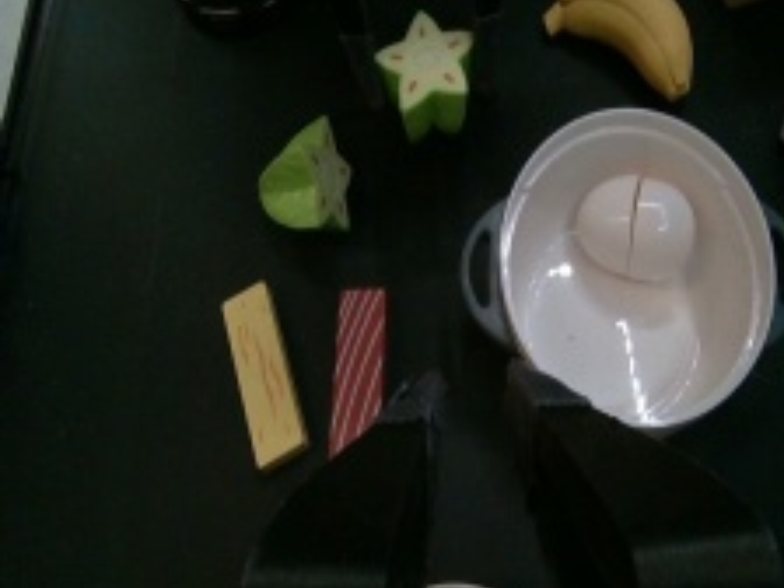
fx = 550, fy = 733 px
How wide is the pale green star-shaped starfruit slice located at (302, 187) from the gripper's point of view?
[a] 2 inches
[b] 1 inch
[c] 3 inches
[a]
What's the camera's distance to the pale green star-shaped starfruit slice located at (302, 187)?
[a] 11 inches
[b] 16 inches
[a]
